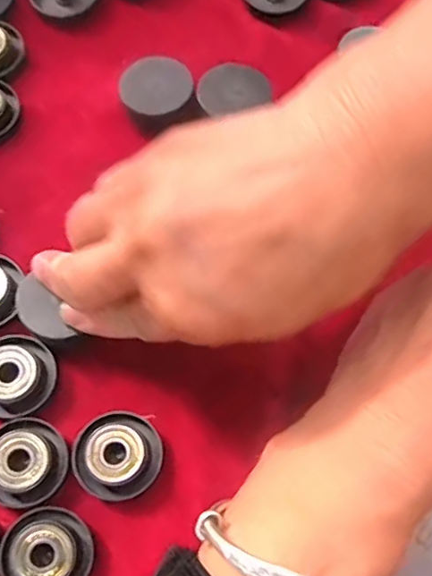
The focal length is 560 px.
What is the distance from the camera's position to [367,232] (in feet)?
0.521

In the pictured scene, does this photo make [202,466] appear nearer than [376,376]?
No

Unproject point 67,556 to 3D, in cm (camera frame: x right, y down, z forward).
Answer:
(-5.3, 9.5, 18.6)

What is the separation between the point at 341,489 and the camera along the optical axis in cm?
15.6

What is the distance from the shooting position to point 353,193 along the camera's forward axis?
15.6 cm

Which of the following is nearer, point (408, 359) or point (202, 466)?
point (408, 359)

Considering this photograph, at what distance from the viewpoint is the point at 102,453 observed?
202 mm

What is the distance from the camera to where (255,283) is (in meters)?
0.159

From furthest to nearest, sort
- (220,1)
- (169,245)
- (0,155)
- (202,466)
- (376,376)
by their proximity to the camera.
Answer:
(220,1)
(0,155)
(202,466)
(376,376)
(169,245)

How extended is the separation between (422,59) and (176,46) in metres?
0.174

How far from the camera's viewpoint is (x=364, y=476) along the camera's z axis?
15.7 centimetres

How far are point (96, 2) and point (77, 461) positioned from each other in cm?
22.6

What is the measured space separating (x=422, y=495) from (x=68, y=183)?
0.199 metres

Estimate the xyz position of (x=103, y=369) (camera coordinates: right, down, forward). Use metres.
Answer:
(-0.045, 0.034, 0.223)

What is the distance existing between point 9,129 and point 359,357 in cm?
19.4

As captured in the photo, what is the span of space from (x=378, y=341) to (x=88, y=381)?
11.4 cm

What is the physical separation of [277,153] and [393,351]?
2.84 inches

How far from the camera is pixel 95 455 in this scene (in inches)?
7.95

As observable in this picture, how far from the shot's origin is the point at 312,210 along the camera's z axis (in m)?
0.157

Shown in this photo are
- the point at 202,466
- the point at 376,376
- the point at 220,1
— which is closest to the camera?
the point at 376,376

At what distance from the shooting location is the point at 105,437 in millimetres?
205

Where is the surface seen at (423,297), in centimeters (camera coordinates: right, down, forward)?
(6.9, 0.4, 18.2)
